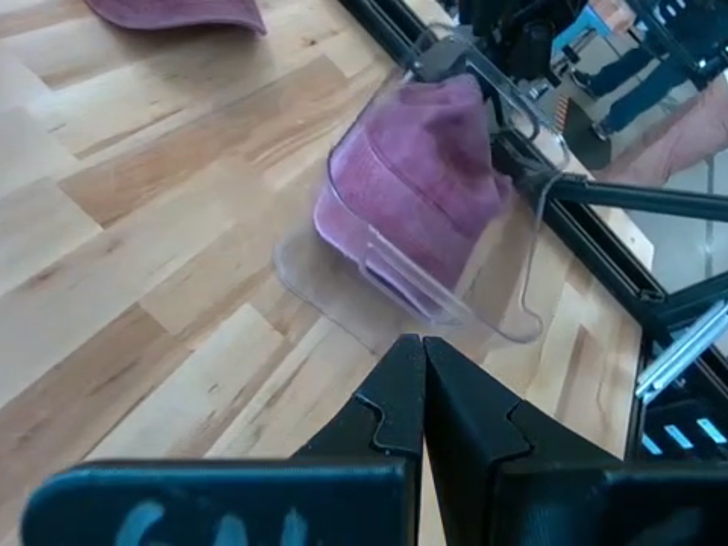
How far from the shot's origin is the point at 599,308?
22.20 inches

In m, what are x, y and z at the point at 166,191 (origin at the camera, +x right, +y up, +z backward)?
(-0.132, 0.054, -0.333)

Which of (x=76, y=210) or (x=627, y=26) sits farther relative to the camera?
(x=627, y=26)

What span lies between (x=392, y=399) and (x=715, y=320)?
58.9cm

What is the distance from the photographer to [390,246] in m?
0.347

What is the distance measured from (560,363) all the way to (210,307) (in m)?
0.344

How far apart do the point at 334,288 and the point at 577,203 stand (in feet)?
1.199

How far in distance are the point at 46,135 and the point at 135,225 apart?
0.075 m

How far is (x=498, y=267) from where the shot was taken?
0.492 m

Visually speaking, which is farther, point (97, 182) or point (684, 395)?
point (684, 395)

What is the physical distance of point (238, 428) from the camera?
0.291 metres

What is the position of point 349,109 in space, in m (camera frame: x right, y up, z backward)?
(-0.013, 0.157, -0.474)

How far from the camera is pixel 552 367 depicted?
1.540 feet

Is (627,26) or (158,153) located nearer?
(158,153)

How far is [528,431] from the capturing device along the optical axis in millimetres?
64

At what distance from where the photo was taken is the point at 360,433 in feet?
0.210

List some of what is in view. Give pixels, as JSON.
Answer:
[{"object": "clear plastic holder", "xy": [486, 310]}]

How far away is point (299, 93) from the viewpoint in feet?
1.465
